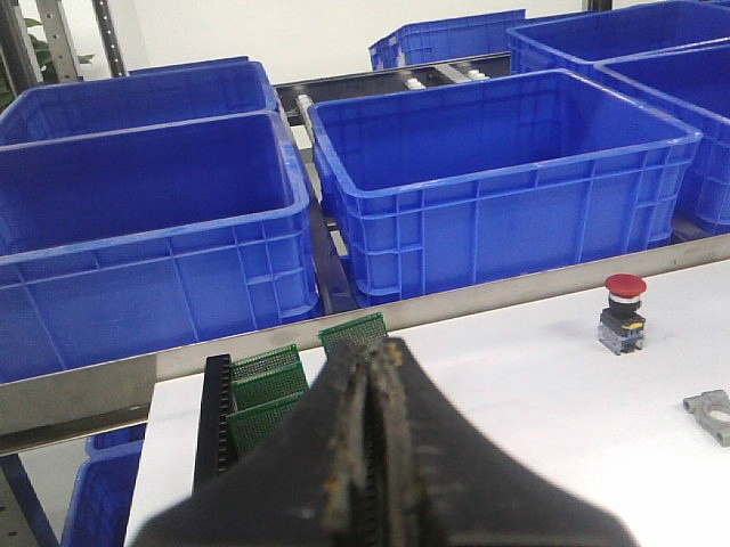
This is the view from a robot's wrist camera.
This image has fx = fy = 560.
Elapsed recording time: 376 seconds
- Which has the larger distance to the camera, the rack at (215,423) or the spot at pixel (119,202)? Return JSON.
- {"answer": "spot at pixel (119,202)"}
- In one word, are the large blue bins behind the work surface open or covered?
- Open
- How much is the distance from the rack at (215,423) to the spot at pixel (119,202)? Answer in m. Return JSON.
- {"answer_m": 0.527}
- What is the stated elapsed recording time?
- The stated elapsed recording time is 376 seconds.
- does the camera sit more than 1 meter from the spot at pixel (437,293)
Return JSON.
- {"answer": false}
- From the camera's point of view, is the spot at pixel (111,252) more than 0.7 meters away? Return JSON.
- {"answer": false}
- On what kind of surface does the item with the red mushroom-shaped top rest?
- It rests on a flat white tabletop.
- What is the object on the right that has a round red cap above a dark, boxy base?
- It is a push-button switch that resembles an emergency stop button.
